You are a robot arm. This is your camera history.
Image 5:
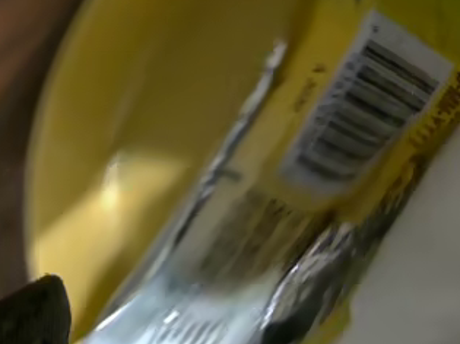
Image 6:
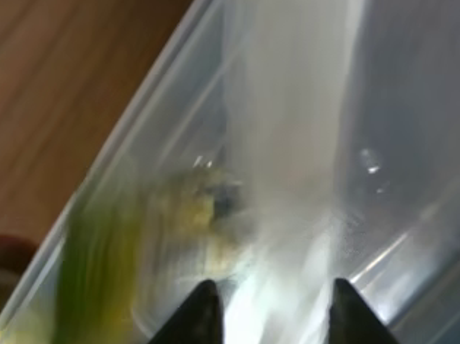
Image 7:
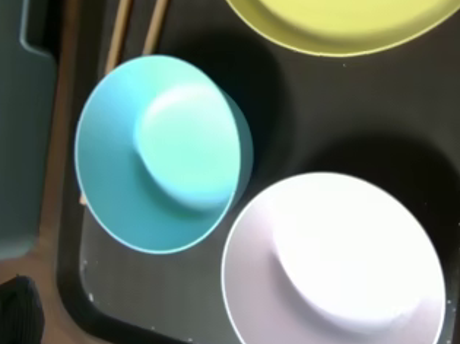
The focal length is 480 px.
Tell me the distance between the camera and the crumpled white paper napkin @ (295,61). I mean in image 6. Maybe 7.8 inches.
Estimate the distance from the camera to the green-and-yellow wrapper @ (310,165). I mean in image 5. Approximately 3.5 inches.
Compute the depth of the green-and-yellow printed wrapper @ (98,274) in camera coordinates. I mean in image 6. Maybe 9.7 inches.
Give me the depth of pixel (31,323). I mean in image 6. I'd say 10.4 inches.
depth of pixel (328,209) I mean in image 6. The camera is 8.1 inches from pixel (328,209).
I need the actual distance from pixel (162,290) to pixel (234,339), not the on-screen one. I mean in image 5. 0.7 inches
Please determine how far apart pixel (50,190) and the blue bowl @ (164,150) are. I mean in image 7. ~4.7 inches
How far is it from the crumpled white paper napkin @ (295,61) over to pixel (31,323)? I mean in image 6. approx 7.7 inches
